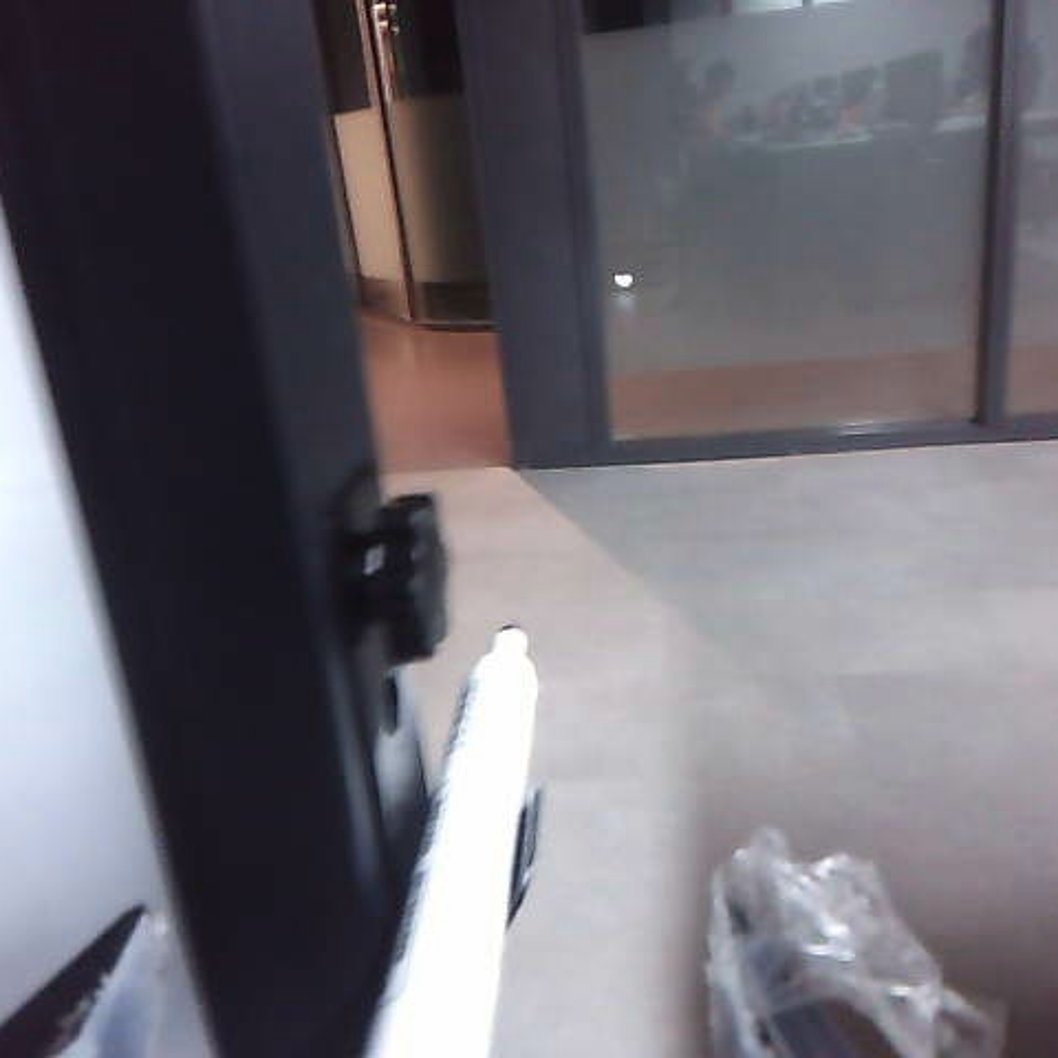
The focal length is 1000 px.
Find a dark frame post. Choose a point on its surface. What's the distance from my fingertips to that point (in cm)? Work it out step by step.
Where the fingertips would meet: at (439, 916), depth ≈ 9.6 cm
Dark frame post: at (223, 554), depth ≈ 12.2 cm
Ahead = object depth - fingertip depth = 12.2 - 9.6 = 2.6 cm
Right of the fingertips ≈ -2.9 cm
Down from the fingertips ≈ -3.4 cm
Distance = √(ahead² + right² + down²) = √(2.6² + (-2.9)² + (-3.4)²) = 5.2 cm
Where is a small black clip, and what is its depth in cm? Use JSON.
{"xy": [391, 571], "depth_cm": 13.1}
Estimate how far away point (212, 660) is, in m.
0.128
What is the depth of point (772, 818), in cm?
151.9
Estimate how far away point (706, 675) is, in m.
1.902
